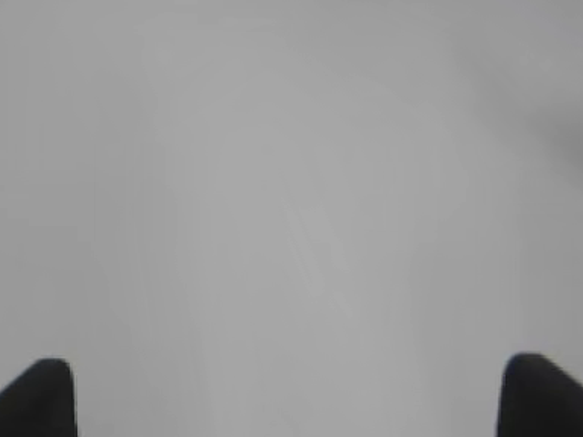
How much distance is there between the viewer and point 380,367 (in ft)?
1.313

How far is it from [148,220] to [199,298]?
6.5cm

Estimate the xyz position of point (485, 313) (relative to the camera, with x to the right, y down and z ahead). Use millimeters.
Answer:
(109, 53, 427)

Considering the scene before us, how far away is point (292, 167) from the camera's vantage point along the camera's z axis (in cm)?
49.1

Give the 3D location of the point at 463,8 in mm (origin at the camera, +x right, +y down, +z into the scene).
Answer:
(142, -174, 619)

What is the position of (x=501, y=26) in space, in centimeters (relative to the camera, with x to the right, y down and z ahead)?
(17.0, -15.6, 60.6)

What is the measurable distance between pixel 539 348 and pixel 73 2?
433 mm

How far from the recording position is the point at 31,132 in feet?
1.626

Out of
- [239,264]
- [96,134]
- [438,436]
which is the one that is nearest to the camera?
[438,436]

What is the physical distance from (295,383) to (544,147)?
0.251m

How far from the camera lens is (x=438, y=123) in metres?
0.526

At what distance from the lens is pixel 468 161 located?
0.504 meters

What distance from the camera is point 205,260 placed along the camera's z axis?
438mm

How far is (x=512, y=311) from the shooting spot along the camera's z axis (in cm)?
42.9

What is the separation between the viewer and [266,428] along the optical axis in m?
0.375

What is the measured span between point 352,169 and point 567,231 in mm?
138

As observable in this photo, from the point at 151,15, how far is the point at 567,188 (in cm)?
33.7

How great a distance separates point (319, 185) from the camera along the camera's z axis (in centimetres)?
48.1

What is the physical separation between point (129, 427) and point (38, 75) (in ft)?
0.928

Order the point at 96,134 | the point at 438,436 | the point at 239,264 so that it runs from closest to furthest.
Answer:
the point at 438,436
the point at 239,264
the point at 96,134

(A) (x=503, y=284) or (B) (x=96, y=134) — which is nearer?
(A) (x=503, y=284)

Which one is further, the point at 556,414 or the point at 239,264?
the point at 239,264
